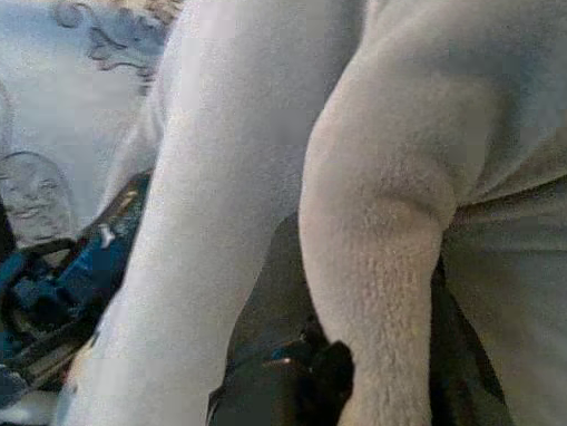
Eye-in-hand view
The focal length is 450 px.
Please tell me whether pixel (x=498, y=133) or pixel (x=196, y=183) is farther from the camera.
It's pixel (x=196, y=183).
Estimate the camera's range to the grey cloth seen at (x=379, y=267).
Roughly 5.8 centimeters.
what depth is pixel (x=227, y=175) at
Close to 9.4 centimeters.
What's the range from the camera to pixel (x=90, y=293)?
Roughly 17.7 centimeters from the viewpoint.
Which is further into the scene, pixel (x=95, y=87) or pixel (x=548, y=201)?
Pixel (x=95, y=87) sits farther back.
I'm checking: pixel (x=480, y=138) further than 9 centimeters from the camera?
no
